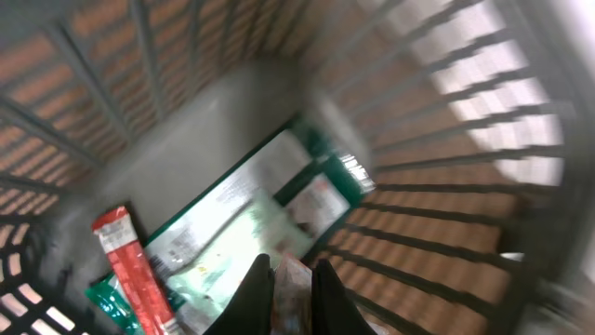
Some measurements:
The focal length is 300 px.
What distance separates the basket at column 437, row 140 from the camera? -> ~32.5 cm.
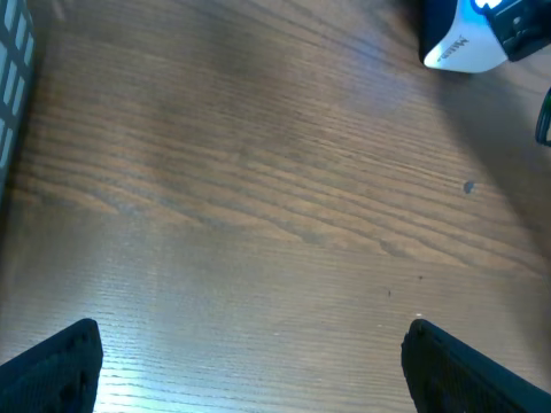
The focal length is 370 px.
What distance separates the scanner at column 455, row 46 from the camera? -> ~36.9 cm.
